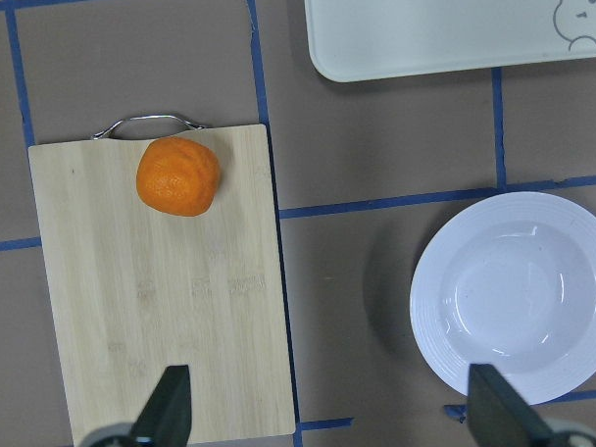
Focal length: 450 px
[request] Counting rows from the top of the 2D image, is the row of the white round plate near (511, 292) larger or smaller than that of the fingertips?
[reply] smaller
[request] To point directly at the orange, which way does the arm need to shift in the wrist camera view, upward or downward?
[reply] up
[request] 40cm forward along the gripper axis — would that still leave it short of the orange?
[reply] no
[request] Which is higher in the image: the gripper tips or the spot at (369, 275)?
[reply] the spot at (369, 275)
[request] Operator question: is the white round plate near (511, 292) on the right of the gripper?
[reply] yes
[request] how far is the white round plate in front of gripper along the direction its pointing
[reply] 31.7cm
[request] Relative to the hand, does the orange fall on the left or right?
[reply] left
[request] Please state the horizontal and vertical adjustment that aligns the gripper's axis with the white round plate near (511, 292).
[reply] right by 22.3cm, down by 6.1cm
